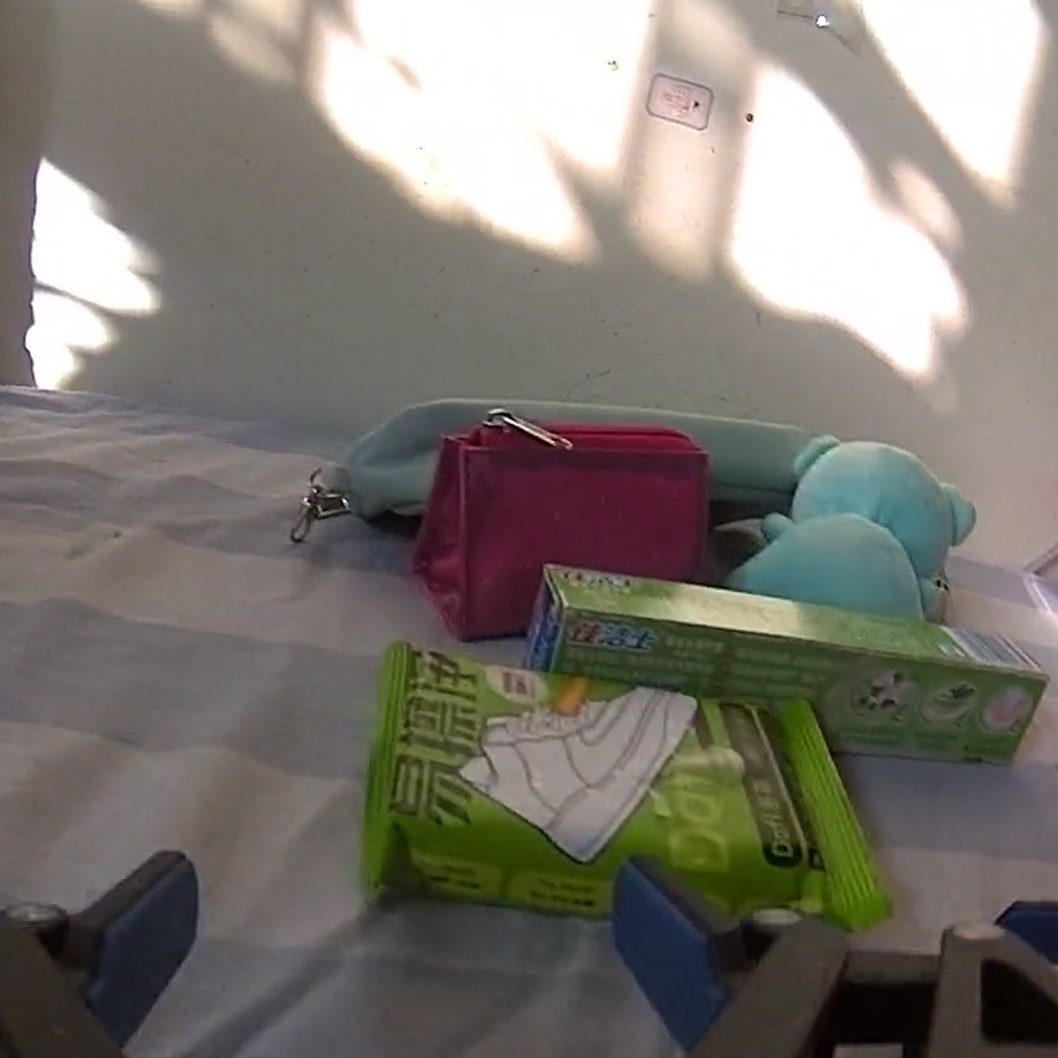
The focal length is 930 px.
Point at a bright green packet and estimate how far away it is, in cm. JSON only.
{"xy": [517, 788], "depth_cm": 21.5}
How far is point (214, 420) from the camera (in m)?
0.470
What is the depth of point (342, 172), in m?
0.430
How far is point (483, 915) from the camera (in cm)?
21.0
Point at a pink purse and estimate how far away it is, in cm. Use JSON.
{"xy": [524, 496], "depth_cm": 30.7}
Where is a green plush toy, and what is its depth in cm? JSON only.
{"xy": [869, 530], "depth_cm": 32.5}
